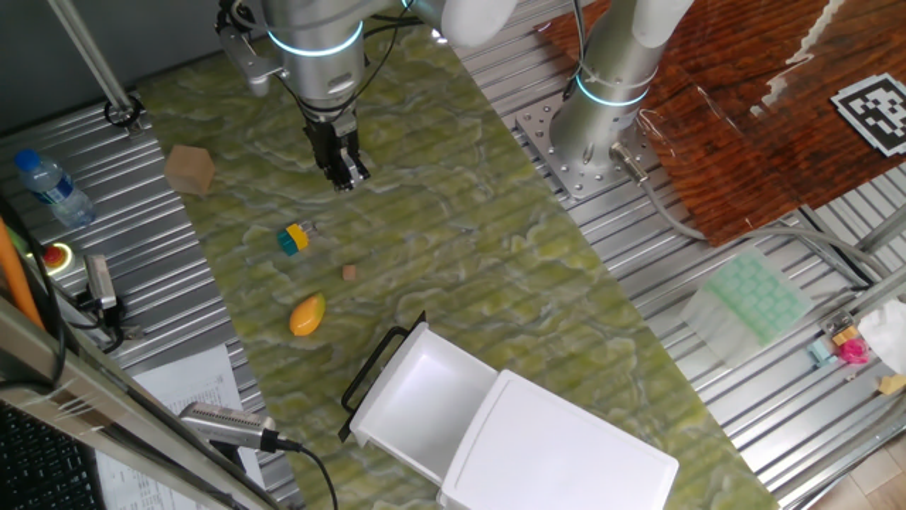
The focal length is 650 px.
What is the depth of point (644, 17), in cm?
90.5
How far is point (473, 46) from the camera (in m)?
0.67
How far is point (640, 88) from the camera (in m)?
1.06
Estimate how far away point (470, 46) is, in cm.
66.2
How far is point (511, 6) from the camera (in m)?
0.66
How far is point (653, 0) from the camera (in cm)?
87.5
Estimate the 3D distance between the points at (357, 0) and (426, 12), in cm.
7.8
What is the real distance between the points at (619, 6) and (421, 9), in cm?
40.8
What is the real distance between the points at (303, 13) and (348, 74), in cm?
10.6
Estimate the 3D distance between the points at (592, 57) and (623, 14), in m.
0.11
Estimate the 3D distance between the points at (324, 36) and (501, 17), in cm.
17.9
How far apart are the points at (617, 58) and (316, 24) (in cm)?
53.2
